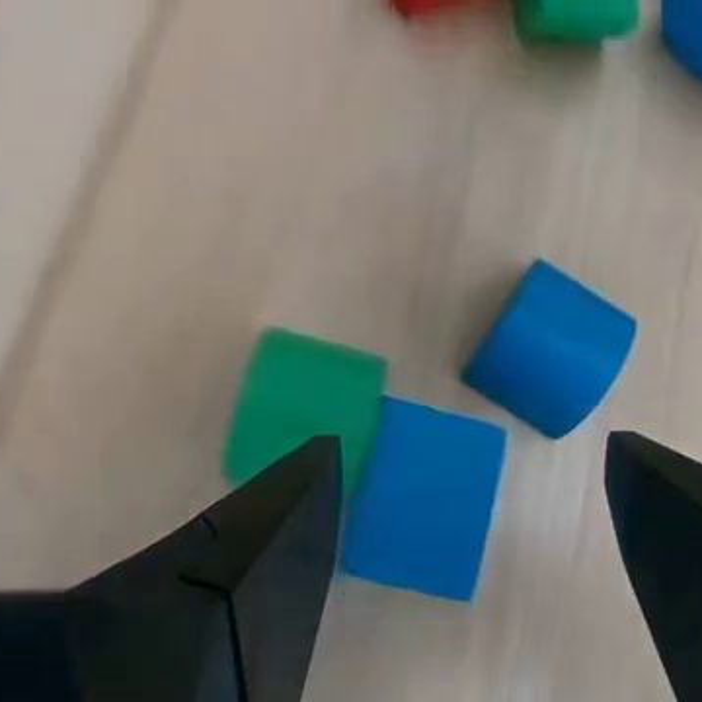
in the frame, does the green block at (314, 381) sit left or right of the dark blue block at (422, 506)?
left

Horizontal centring check: should the blue half-round block at (548, 359) move left or right, with the camera held still?
left

As seen in the frame, should the dark blue block at (422, 506) be carried up or down to reach the blue half-round block at (548, 359)?
up

Suppose the gripper extends 2.9 centimeters forward. Do the fingertips end up beyond the point level with the dark blue block at (422, 506)? Answer yes or no.
yes

Which direction in the image, down or up, should the dark blue block at (422, 506) be moved toward the green block at (314, 381)?
up

